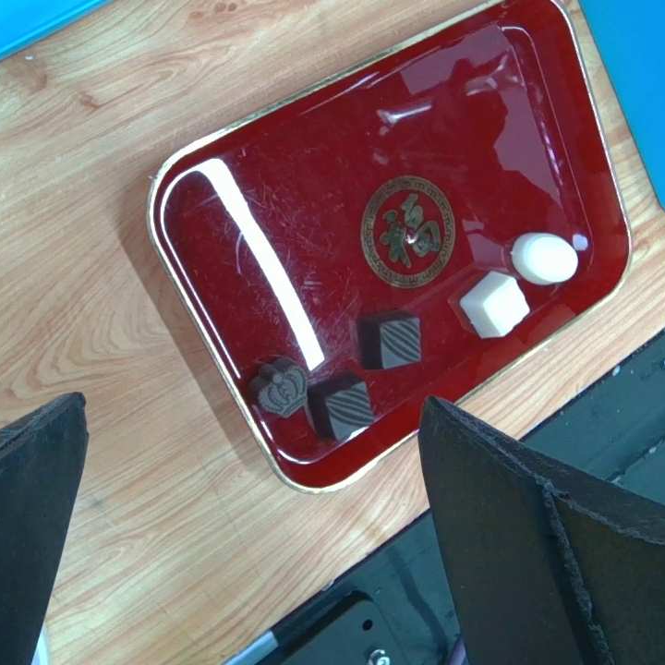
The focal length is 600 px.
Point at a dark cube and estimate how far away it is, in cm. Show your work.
Location: (339, 395)
Endpoints: (332, 378), (348, 436)
Apparent size = sqrt((348 - 332)^2 + (436 - 378)^2) = 60 px
Real size ≈ 2.9 cm
Depth = focal length * real size / apparent size = 600 * 2.9 / 60 = 29.0 cm
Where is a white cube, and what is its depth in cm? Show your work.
Location: (494, 306)
Endpoints: (473, 326), (517, 285)
Apparent size = sqrt((517 - 473)^2 + (326 - 285)^2) = 60 px
Real size ≈ 3.0 cm
Depth = focal length * real size / apparent size = 600 * 3.0 / 60 = 30.0 cm
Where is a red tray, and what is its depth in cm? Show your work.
Location: (457, 121)
Endpoints: (334, 76), (485, 380)
Apparent size = sqrt((485 - 334)^2 + (380 - 76)^2) = 339 px
Real size ≈ 16.9 cm
Depth = focal length * real size / apparent size = 600 * 16.9 / 339 = 29.9 cm
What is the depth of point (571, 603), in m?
0.077
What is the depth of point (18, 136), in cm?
23.4
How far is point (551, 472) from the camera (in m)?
0.096
